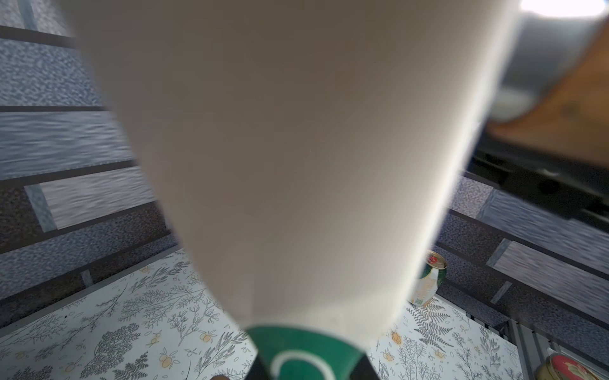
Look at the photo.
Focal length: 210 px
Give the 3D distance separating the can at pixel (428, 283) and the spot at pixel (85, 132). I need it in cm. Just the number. 68.2
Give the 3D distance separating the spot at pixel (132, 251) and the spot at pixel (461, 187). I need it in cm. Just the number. 75.4
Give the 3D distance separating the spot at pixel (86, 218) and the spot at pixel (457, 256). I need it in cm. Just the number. 80.6
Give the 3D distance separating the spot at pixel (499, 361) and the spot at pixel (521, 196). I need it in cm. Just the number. 54.0
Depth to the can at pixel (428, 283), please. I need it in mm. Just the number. 461
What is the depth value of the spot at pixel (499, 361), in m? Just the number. 0.428
